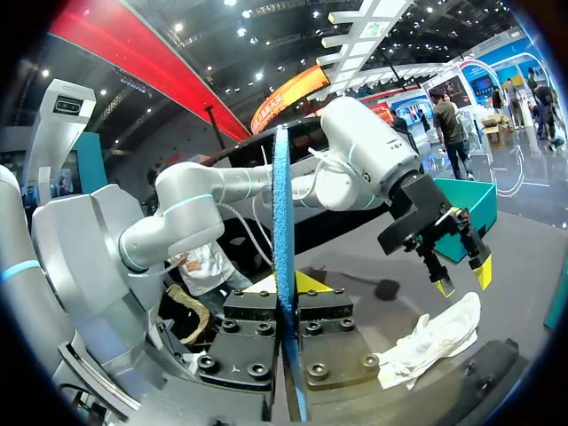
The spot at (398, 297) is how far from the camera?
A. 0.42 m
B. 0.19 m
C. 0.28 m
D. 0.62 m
A
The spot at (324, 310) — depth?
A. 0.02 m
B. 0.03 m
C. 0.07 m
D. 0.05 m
C
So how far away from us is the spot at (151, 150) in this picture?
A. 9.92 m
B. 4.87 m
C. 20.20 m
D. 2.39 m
B
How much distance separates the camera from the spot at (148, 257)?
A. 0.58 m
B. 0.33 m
B
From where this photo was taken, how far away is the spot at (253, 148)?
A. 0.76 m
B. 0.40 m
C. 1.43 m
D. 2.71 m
D
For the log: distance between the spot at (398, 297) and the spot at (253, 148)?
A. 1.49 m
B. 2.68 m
B
